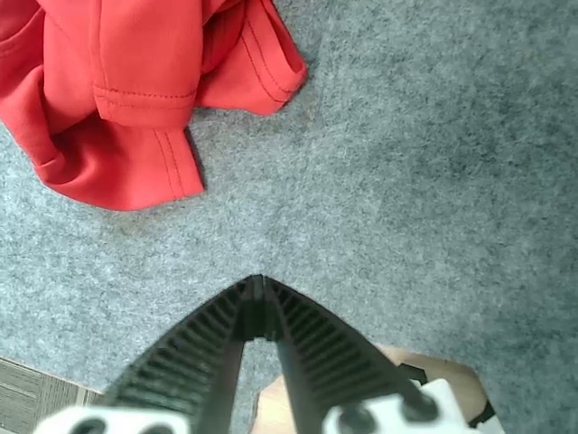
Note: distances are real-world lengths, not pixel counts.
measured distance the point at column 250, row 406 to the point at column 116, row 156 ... 17.4 cm.
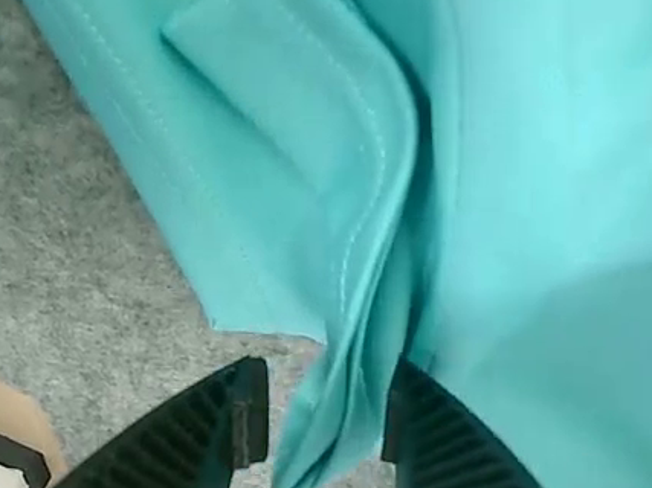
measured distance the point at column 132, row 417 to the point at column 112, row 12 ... 12.7 cm.
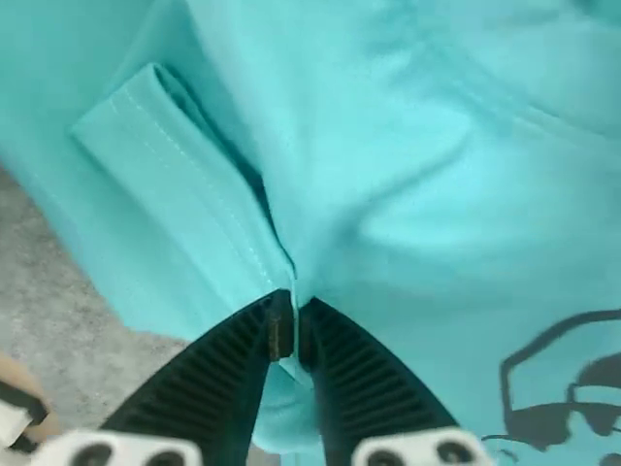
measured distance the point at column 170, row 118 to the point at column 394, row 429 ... 9.1 cm.
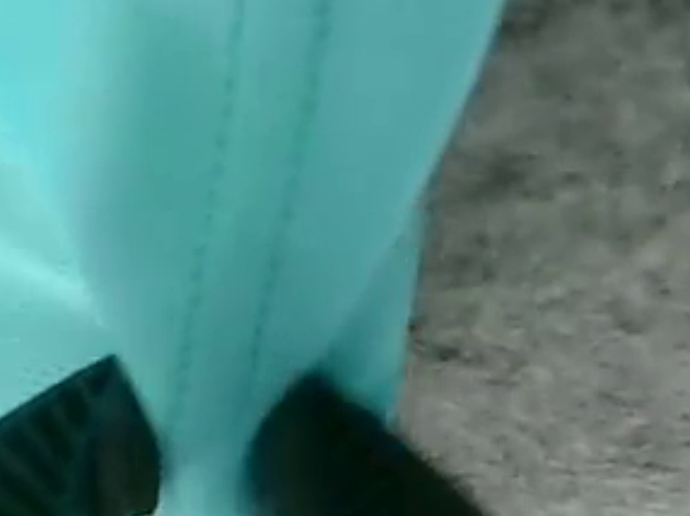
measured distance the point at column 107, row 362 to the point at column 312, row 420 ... 2.6 cm.
